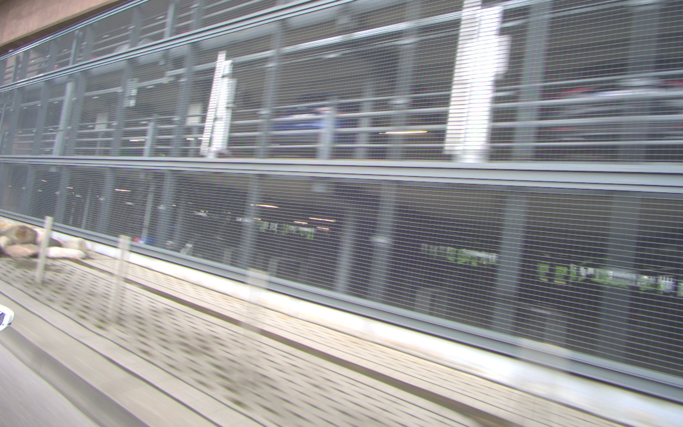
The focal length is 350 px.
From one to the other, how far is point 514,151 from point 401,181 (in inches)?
52.7

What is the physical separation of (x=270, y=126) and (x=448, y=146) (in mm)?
3077

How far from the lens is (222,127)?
21.9 ft

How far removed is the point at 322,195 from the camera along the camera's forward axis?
5170 mm

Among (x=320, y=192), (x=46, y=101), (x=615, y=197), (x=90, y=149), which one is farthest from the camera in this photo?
(x=46, y=101)

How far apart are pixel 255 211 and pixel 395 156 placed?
2.61 metres

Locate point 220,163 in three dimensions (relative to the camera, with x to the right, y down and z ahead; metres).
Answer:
(-2.25, -1.04, 6.41)

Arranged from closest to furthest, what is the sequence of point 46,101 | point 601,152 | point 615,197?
point 615,197 < point 601,152 < point 46,101

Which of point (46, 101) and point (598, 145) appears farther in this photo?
point (46, 101)

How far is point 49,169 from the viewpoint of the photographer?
10310 mm

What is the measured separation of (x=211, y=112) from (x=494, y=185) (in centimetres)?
536

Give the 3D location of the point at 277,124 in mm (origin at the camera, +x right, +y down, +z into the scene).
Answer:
(-1078, -1574, 5788)

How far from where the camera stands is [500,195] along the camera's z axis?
4.48 m

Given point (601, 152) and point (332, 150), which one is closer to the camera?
point (601, 152)

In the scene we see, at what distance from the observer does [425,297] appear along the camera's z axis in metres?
11.1

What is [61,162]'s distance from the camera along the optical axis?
9881 millimetres

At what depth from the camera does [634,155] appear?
3.35 meters

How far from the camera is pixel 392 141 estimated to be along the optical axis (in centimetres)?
459

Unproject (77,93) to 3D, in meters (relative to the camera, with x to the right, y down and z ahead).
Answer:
(-7.51, -3.53, 9.90)

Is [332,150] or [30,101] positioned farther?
[30,101]

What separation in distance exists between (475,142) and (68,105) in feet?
38.0

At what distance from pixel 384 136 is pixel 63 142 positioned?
34.2 feet

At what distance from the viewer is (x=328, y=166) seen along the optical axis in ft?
16.9
